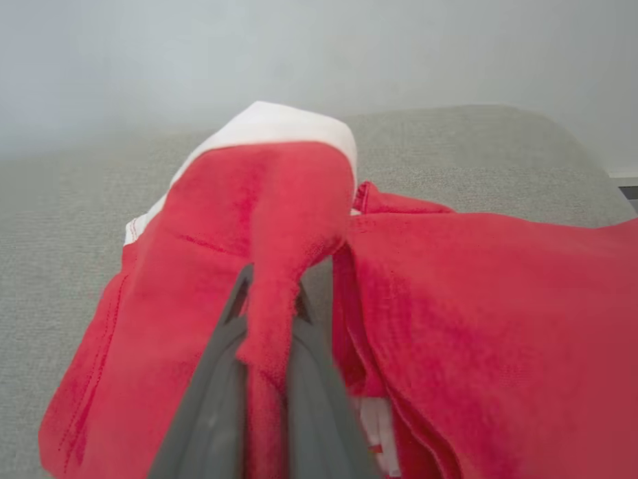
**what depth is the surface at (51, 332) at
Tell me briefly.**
The camera is 147 mm from the surface at (51, 332).

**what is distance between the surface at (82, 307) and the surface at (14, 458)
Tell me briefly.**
Approximately 68 mm.

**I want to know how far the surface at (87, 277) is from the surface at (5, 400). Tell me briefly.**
I'd say 64 mm.

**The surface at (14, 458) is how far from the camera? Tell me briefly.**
Around 125 mm.

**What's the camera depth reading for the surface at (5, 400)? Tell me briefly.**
133 mm from the camera.

